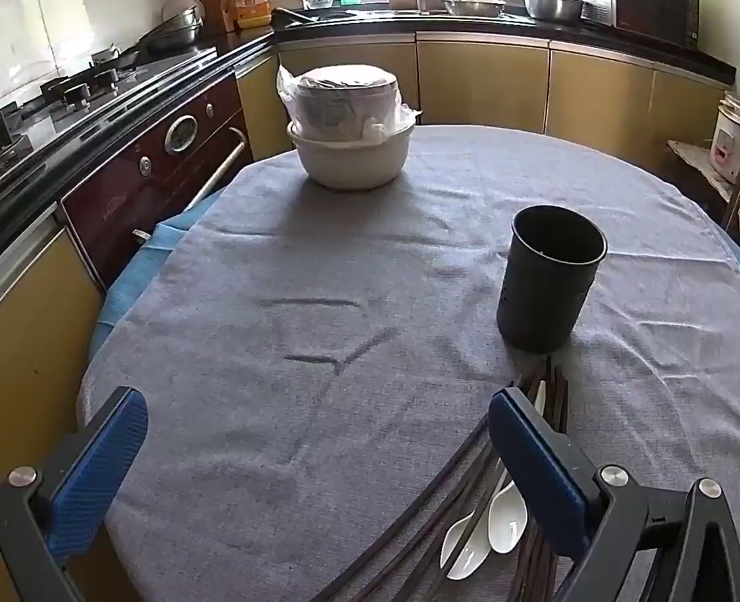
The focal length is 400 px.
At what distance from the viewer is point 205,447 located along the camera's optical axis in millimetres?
277

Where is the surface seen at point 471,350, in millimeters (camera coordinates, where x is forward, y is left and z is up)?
(339, -88, -43)

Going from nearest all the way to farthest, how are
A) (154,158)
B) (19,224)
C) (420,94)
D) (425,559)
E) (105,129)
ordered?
(425,559), (19,224), (105,129), (154,158), (420,94)

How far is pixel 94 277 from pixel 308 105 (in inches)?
13.62

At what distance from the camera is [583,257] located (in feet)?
1.003

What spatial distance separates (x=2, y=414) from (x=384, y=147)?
1.763ft

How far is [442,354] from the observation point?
33.8cm

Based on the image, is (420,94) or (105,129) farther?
(420,94)

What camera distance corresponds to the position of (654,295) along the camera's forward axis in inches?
14.53

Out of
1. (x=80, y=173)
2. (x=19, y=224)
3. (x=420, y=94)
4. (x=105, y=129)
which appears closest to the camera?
(x=19, y=224)

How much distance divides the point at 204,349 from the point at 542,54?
4.022ft

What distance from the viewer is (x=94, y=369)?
32.3 centimetres

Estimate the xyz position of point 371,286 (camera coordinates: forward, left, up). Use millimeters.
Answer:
(402, -2, 14)

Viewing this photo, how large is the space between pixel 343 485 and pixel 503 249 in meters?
0.305

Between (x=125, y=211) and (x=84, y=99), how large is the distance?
258mm

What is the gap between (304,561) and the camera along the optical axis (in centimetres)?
21.8

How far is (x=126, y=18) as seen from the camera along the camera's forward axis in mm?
965

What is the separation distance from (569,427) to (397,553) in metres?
0.160

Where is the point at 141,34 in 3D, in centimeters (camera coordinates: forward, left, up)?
(107.0, 82.1, 99.3)

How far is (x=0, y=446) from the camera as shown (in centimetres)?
24.9

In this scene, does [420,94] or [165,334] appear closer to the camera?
[165,334]

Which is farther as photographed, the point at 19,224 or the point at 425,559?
the point at 19,224

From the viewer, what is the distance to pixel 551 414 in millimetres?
285
